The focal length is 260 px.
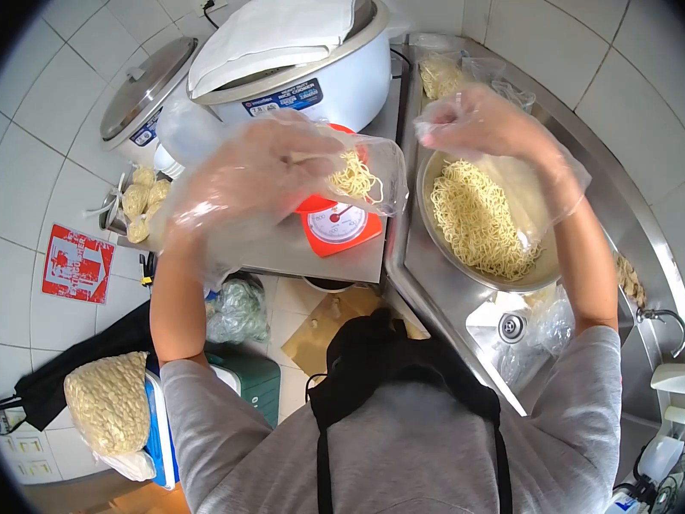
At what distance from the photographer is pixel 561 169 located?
15.1 cm

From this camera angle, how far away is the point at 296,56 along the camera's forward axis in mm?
299

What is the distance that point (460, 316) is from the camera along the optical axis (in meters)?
0.49

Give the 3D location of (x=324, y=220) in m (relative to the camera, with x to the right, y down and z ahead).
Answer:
(-0.034, -0.066, 0.480)

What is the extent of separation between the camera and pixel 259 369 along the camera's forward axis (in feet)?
4.03

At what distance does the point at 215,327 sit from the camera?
115.1 centimetres

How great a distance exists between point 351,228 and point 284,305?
1.05 metres

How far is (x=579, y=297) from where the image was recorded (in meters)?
0.19

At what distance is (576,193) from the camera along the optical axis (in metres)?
0.15

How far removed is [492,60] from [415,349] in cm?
70.1

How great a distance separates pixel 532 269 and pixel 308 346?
1.19 metres

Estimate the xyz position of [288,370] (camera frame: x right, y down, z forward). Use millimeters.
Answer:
(-303, 623, 1340)

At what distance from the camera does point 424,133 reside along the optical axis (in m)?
0.23

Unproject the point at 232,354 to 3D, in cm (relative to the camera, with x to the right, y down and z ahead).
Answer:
(-59.4, 51.1, 124.7)

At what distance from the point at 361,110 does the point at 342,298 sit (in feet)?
3.36

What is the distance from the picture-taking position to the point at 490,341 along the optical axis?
0.78 metres
